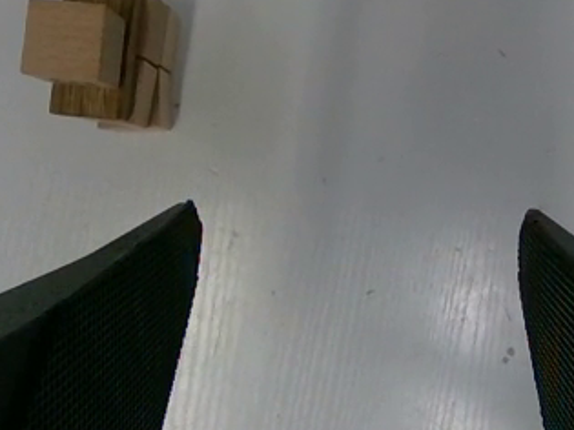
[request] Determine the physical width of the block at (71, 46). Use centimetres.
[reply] Probably around 3.7 centimetres.
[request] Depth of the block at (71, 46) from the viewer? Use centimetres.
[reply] It's 27.3 centimetres away.
